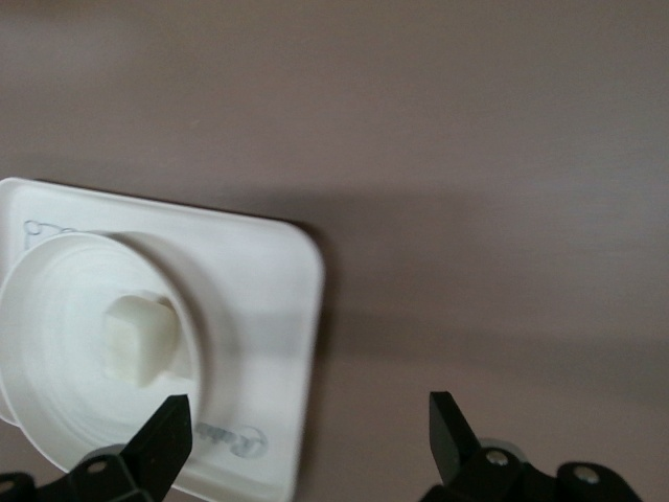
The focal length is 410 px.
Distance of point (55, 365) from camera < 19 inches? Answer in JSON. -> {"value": true}
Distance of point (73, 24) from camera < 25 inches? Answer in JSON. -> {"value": true}
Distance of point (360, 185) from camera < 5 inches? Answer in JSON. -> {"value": false}
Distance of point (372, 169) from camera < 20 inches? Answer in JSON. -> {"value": true}
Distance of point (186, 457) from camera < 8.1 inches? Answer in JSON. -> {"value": true}
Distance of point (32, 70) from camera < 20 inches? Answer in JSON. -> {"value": true}
